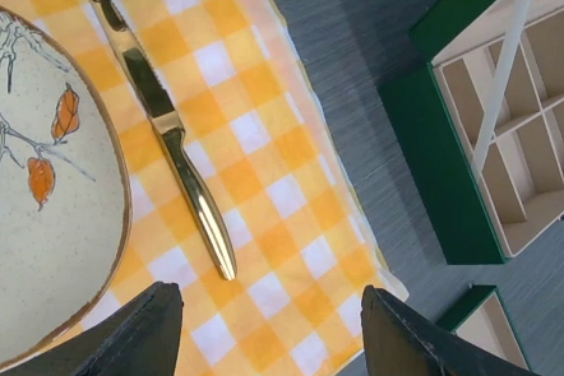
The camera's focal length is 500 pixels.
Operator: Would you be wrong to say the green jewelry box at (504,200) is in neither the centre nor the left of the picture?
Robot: No
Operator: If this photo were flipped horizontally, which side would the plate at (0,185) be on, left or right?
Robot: Right
